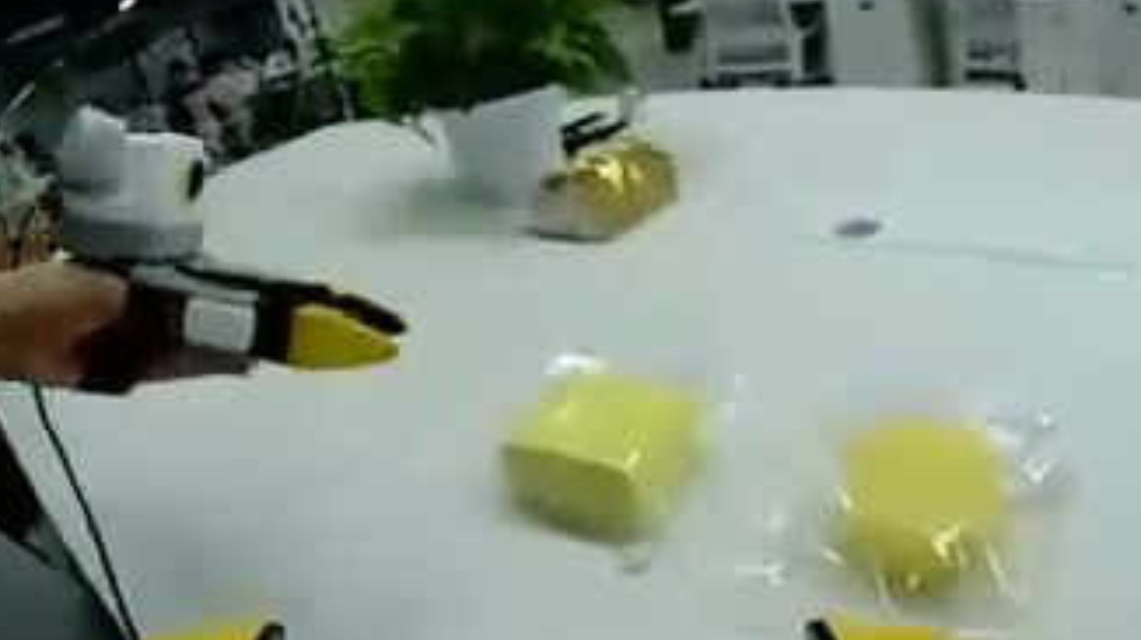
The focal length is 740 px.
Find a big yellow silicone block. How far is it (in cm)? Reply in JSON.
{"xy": [603, 449], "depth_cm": 35.4}
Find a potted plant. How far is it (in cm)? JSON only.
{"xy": [474, 36], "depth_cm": 77.8}
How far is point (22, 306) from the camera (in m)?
0.301
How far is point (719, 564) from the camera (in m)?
0.319
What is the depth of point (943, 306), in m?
0.466
